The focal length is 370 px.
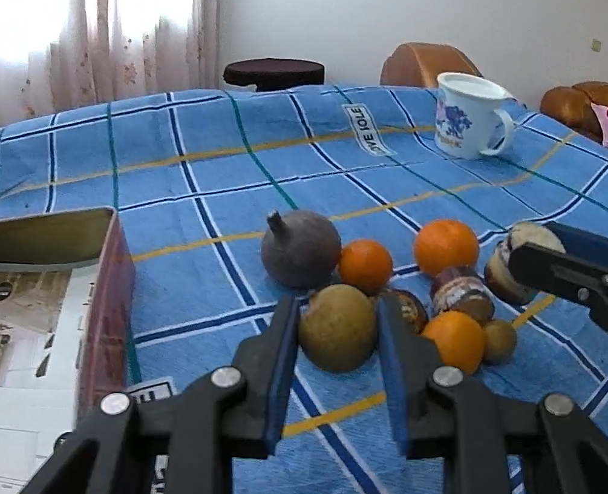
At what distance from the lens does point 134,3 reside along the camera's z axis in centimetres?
132.1

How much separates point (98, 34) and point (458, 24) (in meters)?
2.171

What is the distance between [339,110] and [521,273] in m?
0.363

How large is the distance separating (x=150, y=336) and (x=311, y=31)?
249.1cm

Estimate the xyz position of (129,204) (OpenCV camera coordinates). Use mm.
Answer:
(-162, -36, 315)

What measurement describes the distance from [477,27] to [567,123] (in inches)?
35.72

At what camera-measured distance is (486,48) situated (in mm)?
2060

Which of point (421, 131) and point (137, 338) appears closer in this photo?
point (137, 338)

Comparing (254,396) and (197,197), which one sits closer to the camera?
(254,396)

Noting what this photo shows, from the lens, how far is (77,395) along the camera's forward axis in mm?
114

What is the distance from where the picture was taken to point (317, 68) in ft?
6.423

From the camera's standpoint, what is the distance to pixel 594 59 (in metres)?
1.873

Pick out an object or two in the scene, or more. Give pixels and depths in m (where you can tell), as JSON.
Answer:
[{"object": "white mug", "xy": [472, 123], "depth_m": 0.408}, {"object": "dark purple fruit", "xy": [300, 247], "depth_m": 0.217}, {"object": "brown-green round fruit", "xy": [337, 328], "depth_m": 0.108}, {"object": "open pink tin box", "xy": [3, 333]}, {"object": "dark stool", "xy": [274, 74], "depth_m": 1.899}]

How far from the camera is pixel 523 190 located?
0.372 metres

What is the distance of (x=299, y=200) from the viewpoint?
33.1 centimetres

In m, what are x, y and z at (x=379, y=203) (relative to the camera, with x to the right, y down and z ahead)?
(0.068, -0.039, 0.329)

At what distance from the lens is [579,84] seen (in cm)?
195.4

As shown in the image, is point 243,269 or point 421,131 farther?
point 421,131
